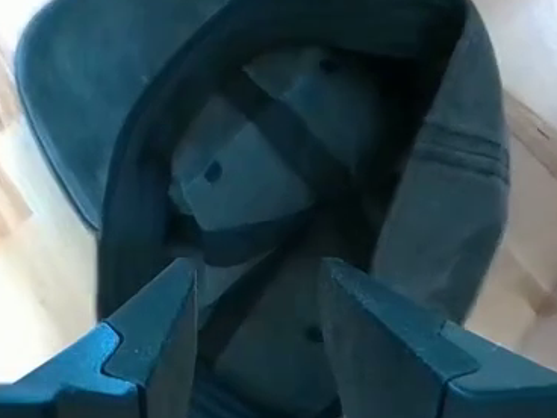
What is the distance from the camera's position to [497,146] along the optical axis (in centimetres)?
17.0

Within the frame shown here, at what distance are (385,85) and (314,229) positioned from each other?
7.0cm

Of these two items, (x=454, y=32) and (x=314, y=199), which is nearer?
(x=454, y=32)

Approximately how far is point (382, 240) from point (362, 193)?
0.058m

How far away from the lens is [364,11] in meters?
0.189

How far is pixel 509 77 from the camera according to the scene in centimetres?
23.4

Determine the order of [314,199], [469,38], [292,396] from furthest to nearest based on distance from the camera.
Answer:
[292,396], [314,199], [469,38]

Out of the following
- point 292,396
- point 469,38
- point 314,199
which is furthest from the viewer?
point 292,396

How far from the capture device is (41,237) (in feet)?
0.827

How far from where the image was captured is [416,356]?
68mm

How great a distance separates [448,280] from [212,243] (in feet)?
0.303

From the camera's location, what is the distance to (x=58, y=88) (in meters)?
0.226

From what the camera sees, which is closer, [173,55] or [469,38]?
[469,38]

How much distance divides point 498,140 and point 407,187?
3.5 cm

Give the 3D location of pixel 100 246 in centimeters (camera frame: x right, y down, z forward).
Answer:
(-7.9, 1.6, 21.2)

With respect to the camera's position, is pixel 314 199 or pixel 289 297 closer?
pixel 314 199

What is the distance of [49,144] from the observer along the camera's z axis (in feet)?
0.718

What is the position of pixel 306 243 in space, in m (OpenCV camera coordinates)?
(0.012, 0.016, 0.234)

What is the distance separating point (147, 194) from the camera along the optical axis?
0.750 feet

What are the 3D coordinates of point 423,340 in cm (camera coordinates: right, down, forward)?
(2.0, 1.8, 7.2)

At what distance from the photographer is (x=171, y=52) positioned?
0.233 metres

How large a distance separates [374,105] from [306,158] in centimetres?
3.6

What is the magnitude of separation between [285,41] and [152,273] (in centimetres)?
12.1
